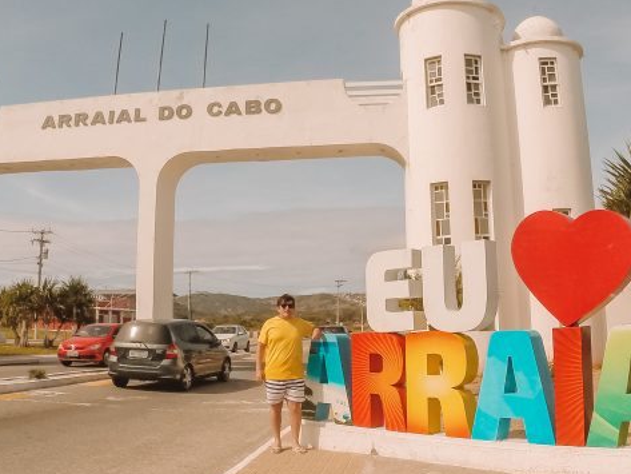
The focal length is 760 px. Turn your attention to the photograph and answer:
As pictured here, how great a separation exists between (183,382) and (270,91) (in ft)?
36.7

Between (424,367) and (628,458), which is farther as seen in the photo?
(424,367)

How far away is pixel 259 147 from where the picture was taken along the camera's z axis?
25.8 meters

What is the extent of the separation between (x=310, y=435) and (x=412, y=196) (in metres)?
14.1

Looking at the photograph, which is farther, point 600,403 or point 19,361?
point 19,361

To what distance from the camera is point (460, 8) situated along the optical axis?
2251cm

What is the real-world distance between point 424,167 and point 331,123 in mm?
4053

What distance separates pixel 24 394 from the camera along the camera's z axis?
17.1m

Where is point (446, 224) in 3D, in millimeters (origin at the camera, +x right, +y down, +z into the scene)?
(3835, -363, 21873)

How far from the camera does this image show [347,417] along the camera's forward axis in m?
9.96

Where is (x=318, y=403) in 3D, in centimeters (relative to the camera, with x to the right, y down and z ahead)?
(8, 225, 1062)

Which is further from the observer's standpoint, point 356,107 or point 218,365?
point 356,107

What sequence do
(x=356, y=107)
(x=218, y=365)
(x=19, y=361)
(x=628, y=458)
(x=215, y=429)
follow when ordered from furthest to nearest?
(x=19, y=361) → (x=356, y=107) → (x=218, y=365) → (x=215, y=429) → (x=628, y=458)

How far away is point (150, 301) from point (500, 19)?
15.0m

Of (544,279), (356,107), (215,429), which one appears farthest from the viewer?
(356,107)

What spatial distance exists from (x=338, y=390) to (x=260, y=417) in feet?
12.7

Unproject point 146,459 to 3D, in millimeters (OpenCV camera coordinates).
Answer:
(-1967, 2626, 9535)

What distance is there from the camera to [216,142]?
26.4 m

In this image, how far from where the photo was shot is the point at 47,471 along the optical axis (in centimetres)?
876

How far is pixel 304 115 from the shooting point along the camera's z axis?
998 inches

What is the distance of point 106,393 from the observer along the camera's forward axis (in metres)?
17.6

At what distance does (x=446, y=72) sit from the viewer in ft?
73.4

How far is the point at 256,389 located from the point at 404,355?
1057 centimetres
